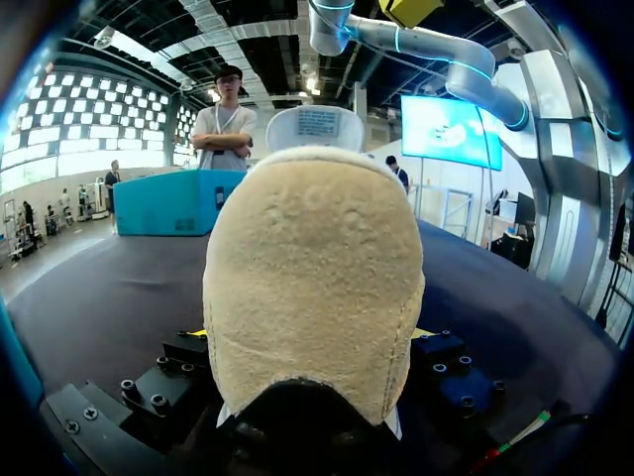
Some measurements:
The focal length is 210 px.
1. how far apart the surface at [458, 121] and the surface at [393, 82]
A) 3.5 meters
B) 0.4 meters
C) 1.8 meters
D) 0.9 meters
A) 3.5 meters
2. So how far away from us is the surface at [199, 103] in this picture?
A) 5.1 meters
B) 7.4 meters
A) 5.1 meters
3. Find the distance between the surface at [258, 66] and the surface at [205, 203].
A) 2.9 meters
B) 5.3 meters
B) 5.3 meters
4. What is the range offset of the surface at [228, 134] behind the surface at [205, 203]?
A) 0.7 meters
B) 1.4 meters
A) 0.7 meters
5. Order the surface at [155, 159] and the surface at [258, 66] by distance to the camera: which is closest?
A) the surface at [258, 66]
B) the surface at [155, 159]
A) the surface at [258, 66]
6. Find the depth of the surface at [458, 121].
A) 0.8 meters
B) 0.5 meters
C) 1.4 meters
C) 1.4 meters
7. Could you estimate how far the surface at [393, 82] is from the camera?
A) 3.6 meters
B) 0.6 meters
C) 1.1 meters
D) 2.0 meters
A) 3.6 meters
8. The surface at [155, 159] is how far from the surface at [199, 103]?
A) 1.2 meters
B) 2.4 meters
B) 2.4 meters
